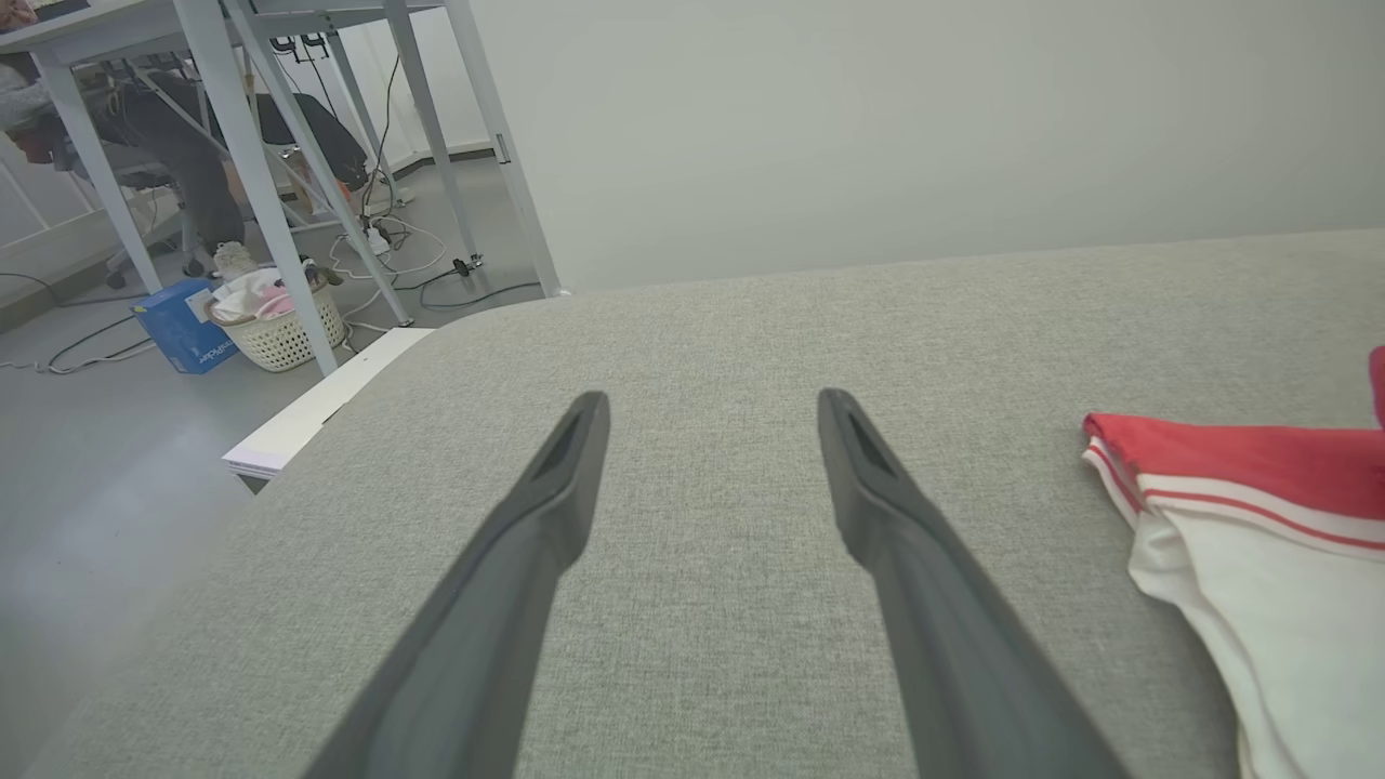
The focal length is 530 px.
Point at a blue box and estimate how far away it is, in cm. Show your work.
Position in the image: (195, 342)
Endpoints: (166, 288), (207, 370)
Apparent span = √((207 - 166)² + (370 - 288)²) = 92 px
Real span ≈ 22.7 cm
Depth = focal length × real span / apparent span = 530 × 22.7 / 92 = 130.8 cm
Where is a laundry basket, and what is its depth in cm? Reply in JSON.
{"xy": [272, 339], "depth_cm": 120.9}
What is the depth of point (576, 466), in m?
0.082
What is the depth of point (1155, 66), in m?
0.481
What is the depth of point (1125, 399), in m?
0.246
